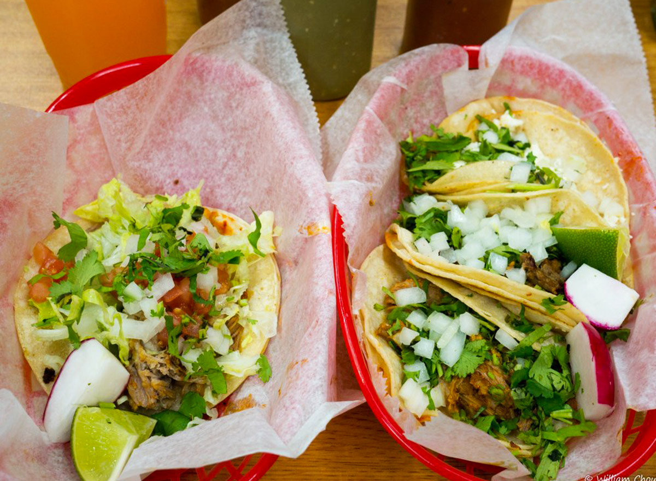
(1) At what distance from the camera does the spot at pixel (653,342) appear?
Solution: Approx. 44.8 cm
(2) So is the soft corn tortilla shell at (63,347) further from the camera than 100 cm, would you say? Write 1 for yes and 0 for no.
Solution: 0
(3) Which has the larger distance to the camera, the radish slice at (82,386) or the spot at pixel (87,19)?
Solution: The spot at pixel (87,19)
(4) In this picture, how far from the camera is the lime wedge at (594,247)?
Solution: Approx. 46.9 cm
